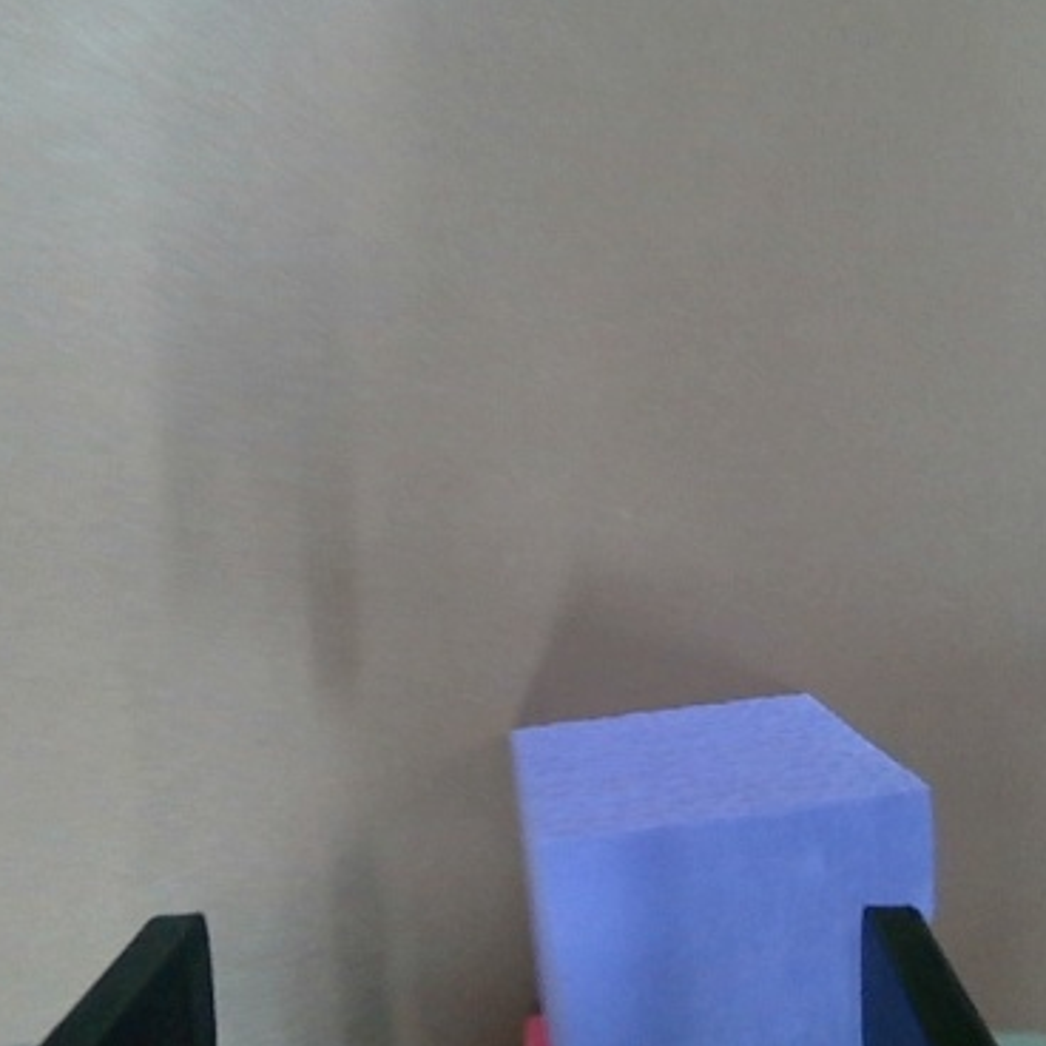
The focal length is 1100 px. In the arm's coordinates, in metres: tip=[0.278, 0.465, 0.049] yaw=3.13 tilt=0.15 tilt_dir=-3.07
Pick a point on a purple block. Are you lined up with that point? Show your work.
Purple block: at (712, 848)
Going straight down, the gripper lands at: (536, 927)
Error right in the picture ≈ 0.025 m
Error up in the picture ≈ 0.013 m
Picture right, in the arm's axes = (cos(yaw), sin(yaw)) = (cos(3.13), sin(3.13)) = (-1.000, 0.012)
Picture up, in the arm's axes = (-sin(yaw), cos(yaw)) = (-0.012, -1.000)
Move = error right * picture right + error up * picture up = 0.025 * (-1.000, 0.012) + 0.013 * (-0.012, -1.000) = (-0.025, -0.013) m
New position = tip + move = (0.278, 0.465) + (-0.025, -0.013) = (0.253, 0.452) m
Length of the move = sqrt((-0.025)^2 + (-0.013)^2) = 0.028 m
Lined up (within 0.02 m)? 0.028 >= 0.02, so no
